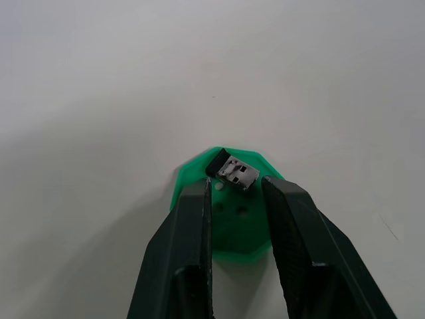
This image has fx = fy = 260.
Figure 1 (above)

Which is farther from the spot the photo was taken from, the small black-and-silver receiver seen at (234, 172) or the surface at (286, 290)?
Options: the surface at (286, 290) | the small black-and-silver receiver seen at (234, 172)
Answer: the small black-and-silver receiver seen at (234, 172)
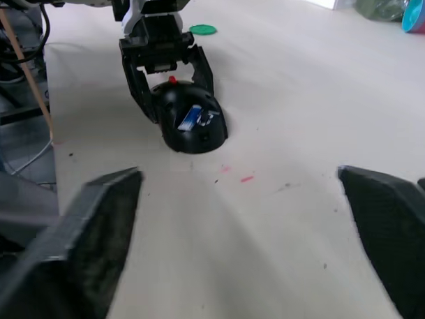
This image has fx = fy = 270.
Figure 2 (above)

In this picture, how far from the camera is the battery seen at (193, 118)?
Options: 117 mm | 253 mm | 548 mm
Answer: 253 mm
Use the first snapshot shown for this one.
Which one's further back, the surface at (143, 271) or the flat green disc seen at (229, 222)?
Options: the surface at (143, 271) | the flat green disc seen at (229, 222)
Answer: the flat green disc seen at (229, 222)
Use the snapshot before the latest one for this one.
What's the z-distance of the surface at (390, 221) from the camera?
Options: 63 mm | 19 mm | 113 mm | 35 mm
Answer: 113 mm
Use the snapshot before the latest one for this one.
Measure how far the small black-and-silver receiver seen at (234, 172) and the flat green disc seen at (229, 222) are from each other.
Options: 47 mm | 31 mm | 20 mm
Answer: 20 mm
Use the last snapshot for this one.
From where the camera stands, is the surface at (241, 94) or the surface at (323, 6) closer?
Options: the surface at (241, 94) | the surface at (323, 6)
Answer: the surface at (241, 94)
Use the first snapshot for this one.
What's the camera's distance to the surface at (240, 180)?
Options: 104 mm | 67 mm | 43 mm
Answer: 104 mm
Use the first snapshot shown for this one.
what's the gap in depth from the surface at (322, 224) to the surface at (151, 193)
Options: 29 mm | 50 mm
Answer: 50 mm
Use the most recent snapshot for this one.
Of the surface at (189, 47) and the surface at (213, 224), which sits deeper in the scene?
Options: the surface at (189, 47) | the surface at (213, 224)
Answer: the surface at (189, 47)
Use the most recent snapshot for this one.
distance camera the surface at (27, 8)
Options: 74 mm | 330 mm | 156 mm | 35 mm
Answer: 330 mm
